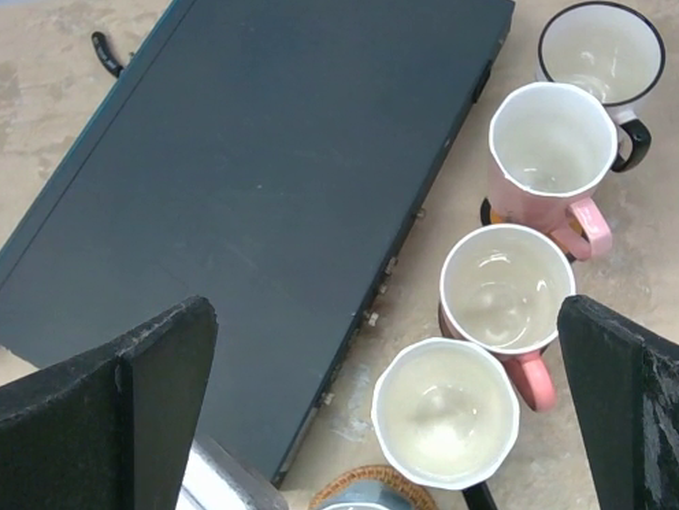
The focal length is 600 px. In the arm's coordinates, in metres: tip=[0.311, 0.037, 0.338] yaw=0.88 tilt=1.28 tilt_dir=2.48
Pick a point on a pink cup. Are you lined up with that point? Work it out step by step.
Pink cup: pixel (553, 143)
Where the gripper would land, going straight down: (438, 414)
Gap right in the picture: about 0.088 m
Gap up in the picture: about 0.181 m
Picture right, in the arm's axes = (cos(yaw), sin(yaw)) = (cos(0.88), sin(0.88)) = (0.637, 0.771)
Picture up, in the arm's axes = (-sin(yaw), cos(yaw)) = (-0.771, 0.637)
Move = gap right * picture right + gap up * picture up = 0.088 * (0.637, 0.771) + 0.181 * (-0.771, 0.637) = (-0.083, 0.183) m
New position = tip + move = (0.311, 0.037) + (-0.083, 0.183) = (0.228, 0.220) m
Length of the move = sqrt((-0.083)^2 + 0.183^2) = 0.201 m
Lined up (within 0.02 m)? 0.201 >= 0.02, so no
